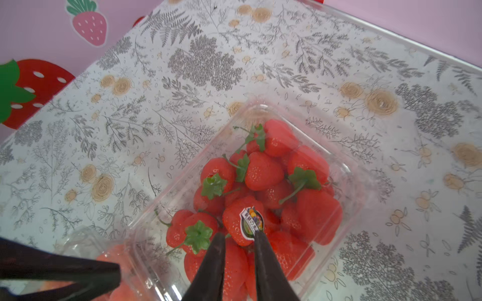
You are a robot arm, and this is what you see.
The sticker measures 2 cm across.
